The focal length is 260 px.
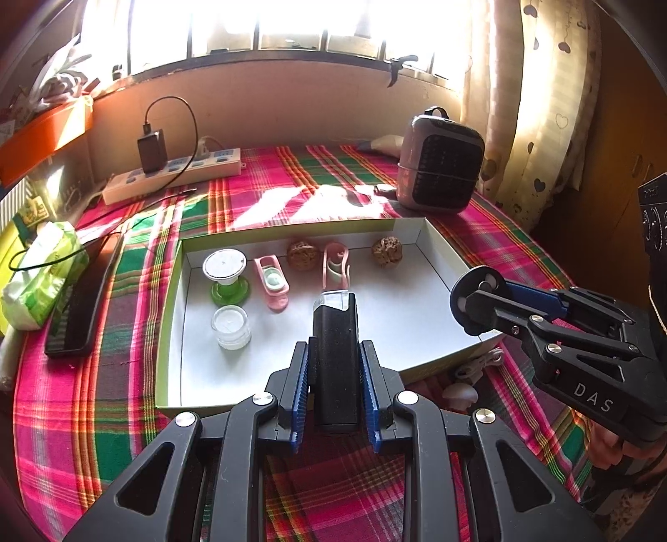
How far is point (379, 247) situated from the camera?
22.9 cm

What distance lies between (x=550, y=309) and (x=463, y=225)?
237mm

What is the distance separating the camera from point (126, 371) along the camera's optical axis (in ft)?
0.456

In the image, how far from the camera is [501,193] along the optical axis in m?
0.718

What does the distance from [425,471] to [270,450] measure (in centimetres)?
4.6

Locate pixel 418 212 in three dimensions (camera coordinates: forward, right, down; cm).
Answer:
(32.9, 11.7, -9.8)

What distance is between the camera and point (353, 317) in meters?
0.115

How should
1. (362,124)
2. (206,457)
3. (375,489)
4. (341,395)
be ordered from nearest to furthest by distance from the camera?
(206,457) → (341,395) → (375,489) → (362,124)

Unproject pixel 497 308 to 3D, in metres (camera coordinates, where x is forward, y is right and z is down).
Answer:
(0.122, 0.091, 0.014)

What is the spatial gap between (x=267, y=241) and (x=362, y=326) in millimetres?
109

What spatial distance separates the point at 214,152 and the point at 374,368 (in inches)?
17.33

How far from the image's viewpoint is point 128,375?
13.8 centimetres

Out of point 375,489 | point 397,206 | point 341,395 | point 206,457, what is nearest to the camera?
point 206,457

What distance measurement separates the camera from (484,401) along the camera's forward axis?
15.7 cm

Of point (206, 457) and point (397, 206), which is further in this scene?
point (397, 206)

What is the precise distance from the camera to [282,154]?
1.448 ft

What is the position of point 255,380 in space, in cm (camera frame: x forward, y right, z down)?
(15.4, -5.0, 6.3)

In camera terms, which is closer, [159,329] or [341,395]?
[341,395]

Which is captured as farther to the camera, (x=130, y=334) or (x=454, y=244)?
(x=454, y=244)

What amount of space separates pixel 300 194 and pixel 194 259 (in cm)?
17.7

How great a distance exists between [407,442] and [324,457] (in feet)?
0.289

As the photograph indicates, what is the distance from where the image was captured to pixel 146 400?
0.129m

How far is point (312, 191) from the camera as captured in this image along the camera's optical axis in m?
0.333
